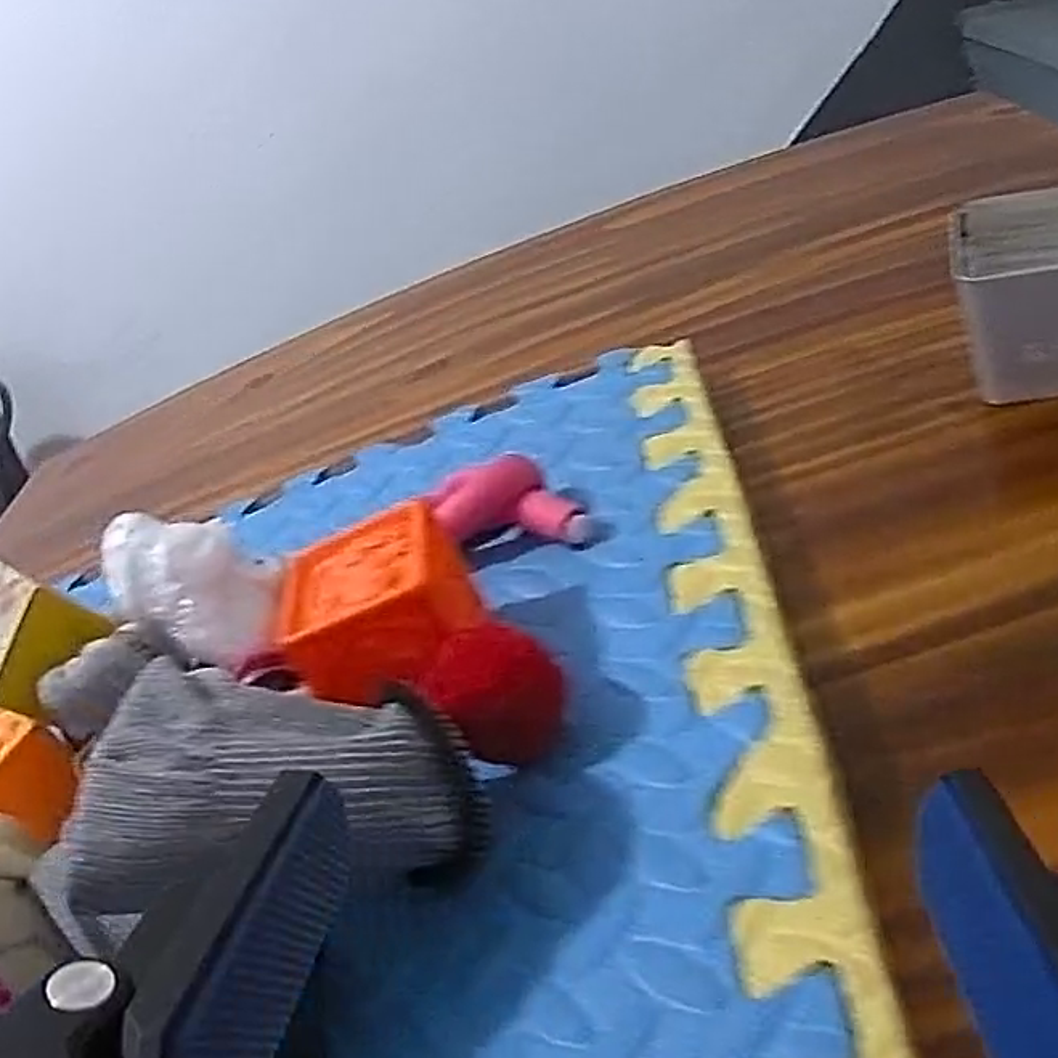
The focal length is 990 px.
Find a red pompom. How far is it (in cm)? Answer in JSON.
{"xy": [492, 681], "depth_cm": 26.8}
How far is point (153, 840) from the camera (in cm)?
19.0
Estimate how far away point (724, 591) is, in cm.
31.9
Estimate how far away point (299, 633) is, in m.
0.288
